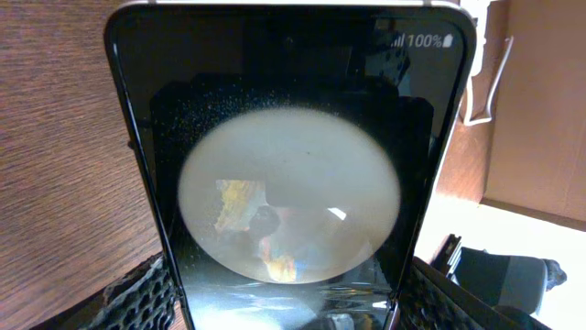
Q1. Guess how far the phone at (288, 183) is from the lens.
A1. 2.9 inches.

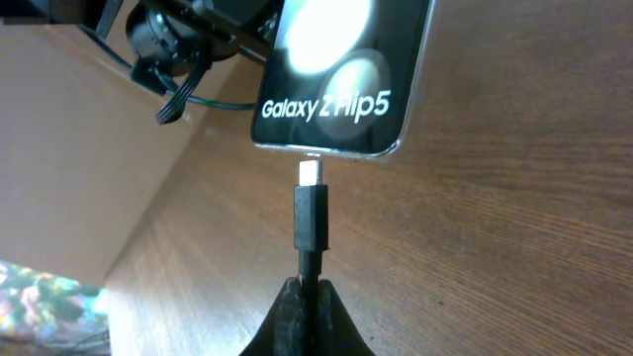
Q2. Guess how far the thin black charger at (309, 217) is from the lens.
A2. 3.5 inches.

